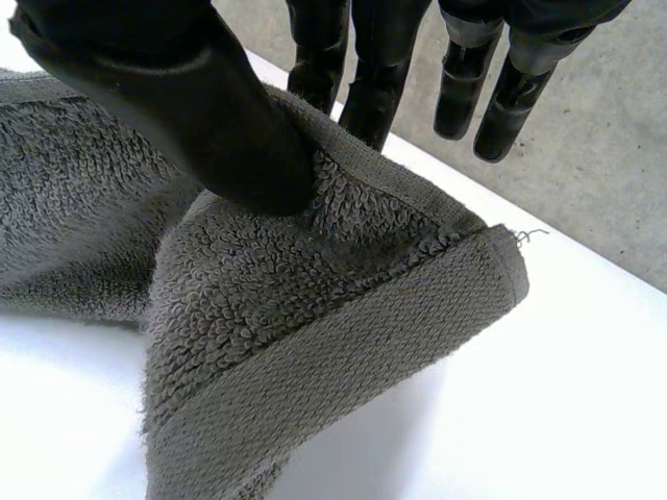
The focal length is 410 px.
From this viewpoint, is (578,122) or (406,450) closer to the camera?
(406,450)

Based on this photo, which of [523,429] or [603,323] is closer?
[523,429]

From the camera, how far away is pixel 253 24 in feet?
2.596

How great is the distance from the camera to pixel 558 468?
300mm

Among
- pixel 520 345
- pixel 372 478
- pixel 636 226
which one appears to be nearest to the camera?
pixel 372 478

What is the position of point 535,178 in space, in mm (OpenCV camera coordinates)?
(293, -97, 584)

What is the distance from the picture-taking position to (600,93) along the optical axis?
51.4 cm

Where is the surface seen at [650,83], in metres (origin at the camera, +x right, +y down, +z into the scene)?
(0.383, -0.194, 0.485)

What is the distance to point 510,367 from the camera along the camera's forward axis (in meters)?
0.358

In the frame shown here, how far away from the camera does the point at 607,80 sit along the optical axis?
507mm

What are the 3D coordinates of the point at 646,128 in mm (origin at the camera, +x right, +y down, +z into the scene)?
(388, -145, 498)

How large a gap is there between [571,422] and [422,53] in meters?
0.532

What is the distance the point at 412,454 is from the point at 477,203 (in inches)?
14.96

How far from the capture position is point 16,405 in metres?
0.226

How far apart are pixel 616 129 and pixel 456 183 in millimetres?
204

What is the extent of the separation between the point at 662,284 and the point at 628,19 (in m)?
0.332

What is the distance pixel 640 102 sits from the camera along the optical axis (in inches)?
19.47

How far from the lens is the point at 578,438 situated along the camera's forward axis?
1.062ft

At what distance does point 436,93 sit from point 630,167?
0.280 metres

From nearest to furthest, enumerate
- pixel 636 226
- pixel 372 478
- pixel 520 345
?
1. pixel 372 478
2. pixel 520 345
3. pixel 636 226

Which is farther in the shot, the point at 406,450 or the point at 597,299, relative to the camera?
the point at 597,299

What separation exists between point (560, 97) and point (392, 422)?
0.483 m

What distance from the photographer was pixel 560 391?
352 millimetres
